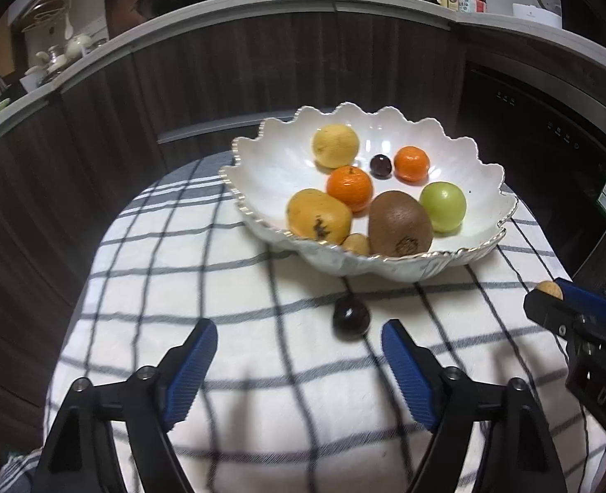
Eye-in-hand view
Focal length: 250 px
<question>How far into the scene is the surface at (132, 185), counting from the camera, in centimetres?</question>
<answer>79.6 cm</answer>
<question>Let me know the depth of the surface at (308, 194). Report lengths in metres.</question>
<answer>0.220 m</answer>
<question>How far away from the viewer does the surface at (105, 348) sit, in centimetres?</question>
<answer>16.0 cm</answer>
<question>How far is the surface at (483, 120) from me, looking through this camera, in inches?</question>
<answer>20.6 in</answer>
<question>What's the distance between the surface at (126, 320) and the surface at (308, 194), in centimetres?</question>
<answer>20.2 cm</answer>
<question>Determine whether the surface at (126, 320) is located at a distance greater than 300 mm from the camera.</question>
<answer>nope</answer>
